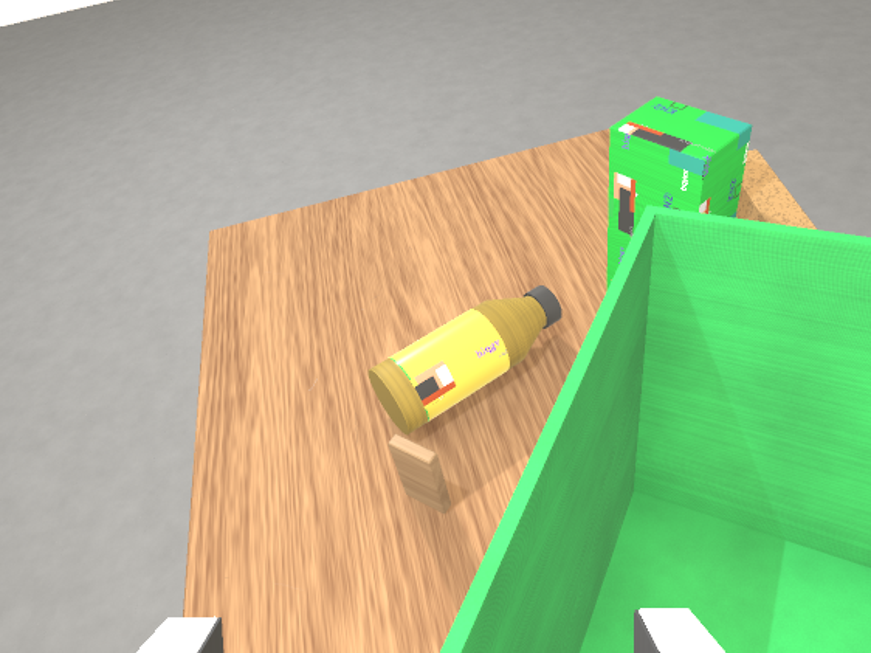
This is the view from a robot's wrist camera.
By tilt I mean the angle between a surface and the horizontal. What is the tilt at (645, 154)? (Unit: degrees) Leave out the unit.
90
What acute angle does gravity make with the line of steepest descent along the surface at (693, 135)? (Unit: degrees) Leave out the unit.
90
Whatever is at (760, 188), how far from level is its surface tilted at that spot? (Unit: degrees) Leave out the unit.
0
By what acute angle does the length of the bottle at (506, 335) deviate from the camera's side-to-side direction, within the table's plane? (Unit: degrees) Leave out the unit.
34
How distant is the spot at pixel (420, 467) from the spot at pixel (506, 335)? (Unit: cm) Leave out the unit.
11.7
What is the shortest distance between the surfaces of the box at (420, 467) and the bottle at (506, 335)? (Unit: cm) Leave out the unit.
2.9
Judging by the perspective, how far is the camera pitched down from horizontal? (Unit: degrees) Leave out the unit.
44
